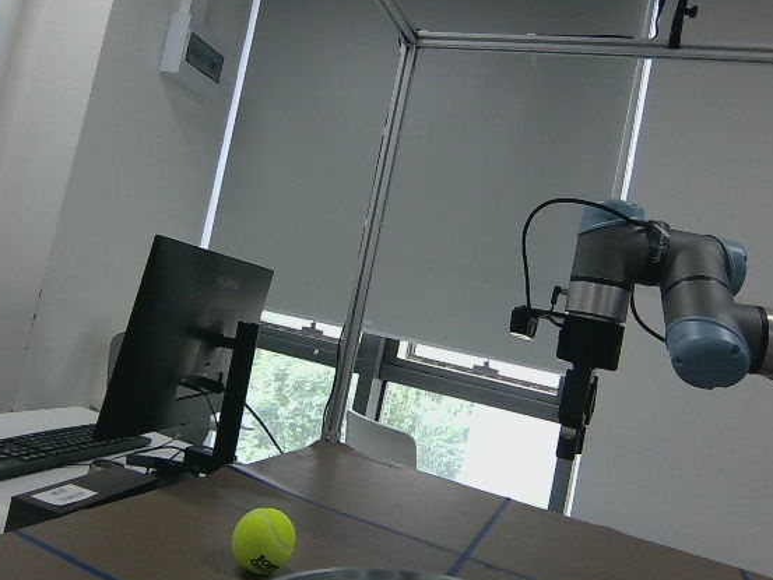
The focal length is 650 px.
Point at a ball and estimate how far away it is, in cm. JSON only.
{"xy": [263, 538], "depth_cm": 69.0}
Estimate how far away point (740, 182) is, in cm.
222.5
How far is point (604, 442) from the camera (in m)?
2.247
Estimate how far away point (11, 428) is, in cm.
132.3
